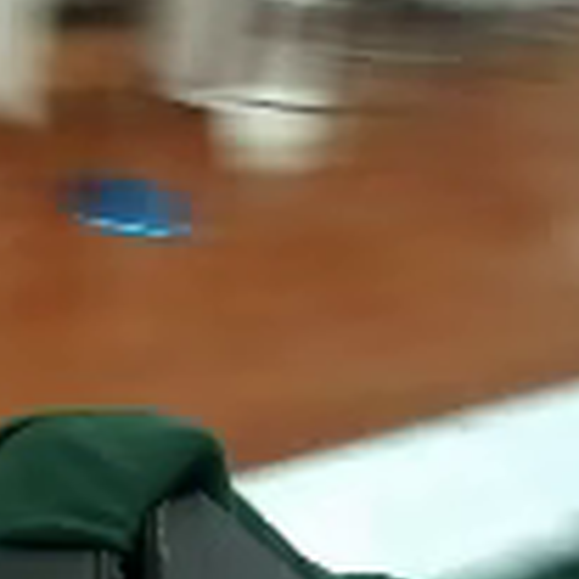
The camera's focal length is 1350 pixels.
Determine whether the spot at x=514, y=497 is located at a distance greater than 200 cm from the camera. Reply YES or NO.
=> NO
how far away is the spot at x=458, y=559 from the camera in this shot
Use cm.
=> approx. 104.5 cm
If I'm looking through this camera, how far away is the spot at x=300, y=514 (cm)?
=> approx. 104.3 cm
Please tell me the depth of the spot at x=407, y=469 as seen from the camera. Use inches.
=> approx. 44.0 in
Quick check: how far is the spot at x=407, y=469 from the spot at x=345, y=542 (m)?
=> approx. 0.113 m
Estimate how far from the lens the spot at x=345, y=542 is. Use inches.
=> approx. 40.6 in
